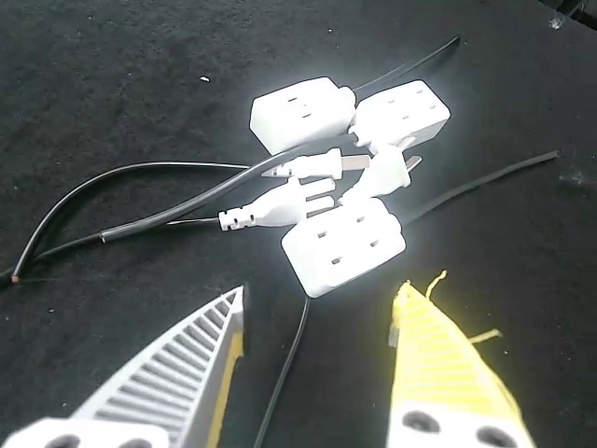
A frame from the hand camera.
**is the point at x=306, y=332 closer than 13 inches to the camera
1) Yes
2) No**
1

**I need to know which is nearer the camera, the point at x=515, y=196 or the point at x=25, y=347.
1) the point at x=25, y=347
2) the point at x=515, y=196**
1

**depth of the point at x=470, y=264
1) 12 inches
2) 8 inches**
2

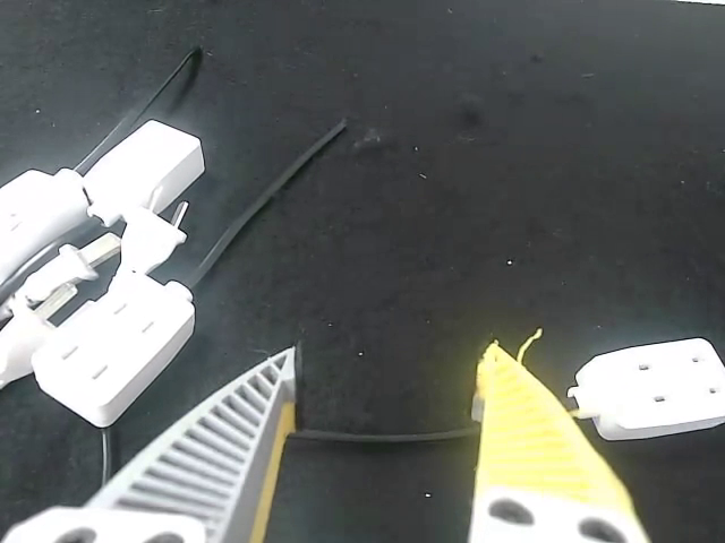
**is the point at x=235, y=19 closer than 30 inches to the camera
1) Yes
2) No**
1

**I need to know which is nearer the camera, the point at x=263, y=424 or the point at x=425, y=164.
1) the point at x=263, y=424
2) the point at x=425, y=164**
1

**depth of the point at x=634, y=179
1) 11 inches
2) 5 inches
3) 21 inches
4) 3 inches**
1

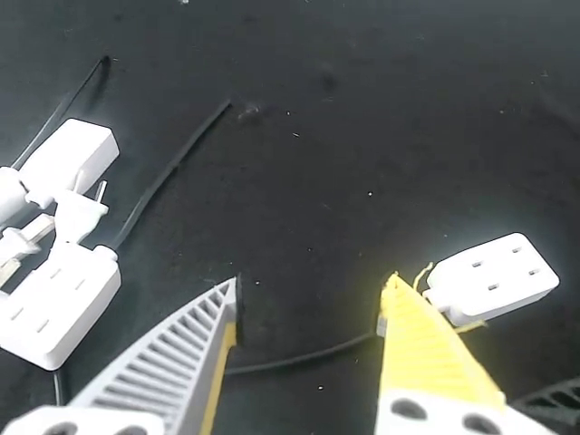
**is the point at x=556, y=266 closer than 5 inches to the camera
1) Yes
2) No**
2

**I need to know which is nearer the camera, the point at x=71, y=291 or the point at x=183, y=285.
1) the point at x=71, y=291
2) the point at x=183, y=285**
1

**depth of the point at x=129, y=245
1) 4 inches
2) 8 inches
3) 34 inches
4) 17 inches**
2

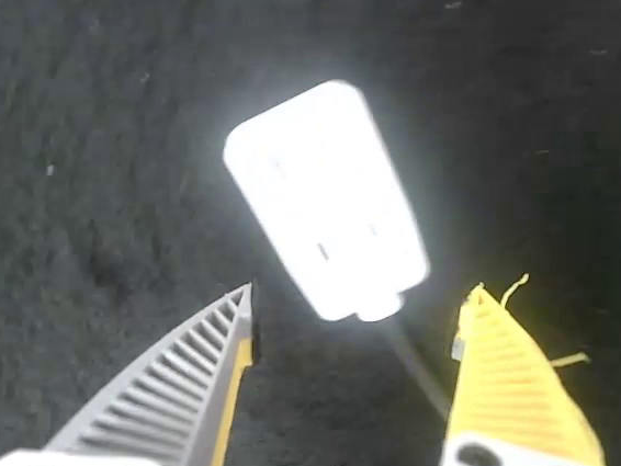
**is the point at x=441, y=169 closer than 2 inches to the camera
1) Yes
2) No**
2

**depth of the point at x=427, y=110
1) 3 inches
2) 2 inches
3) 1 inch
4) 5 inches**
4

